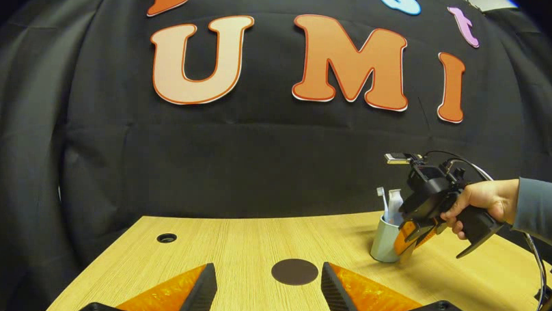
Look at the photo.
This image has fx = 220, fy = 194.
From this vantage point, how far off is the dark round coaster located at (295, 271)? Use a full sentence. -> The depth of the dark round coaster located at (295, 271) is 36.5 centimeters.
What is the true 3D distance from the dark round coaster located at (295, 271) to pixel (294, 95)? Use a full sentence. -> The direct distance between the dark round coaster located at (295, 271) and pixel (294, 95) works out to 48.7 centimeters.
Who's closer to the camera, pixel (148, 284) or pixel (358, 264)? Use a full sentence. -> Of the two, pixel (148, 284) and pixel (358, 264), the one nearest the camera is pixel (148, 284).
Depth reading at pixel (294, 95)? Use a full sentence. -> The distance from the camera to pixel (294, 95) is 57.6 centimeters.
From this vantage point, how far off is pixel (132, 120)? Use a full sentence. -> Pixel (132, 120) lies at roughly 54.5 centimeters from the camera.
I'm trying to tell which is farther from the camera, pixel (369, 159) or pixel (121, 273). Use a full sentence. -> In this photo, of pixel (369, 159) and pixel (121, 273), the more distant one is pixel (369, 159).
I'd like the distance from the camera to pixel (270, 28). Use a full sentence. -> From the look of it, pixel (270, 28) is 52.6 centimeters from the camera.
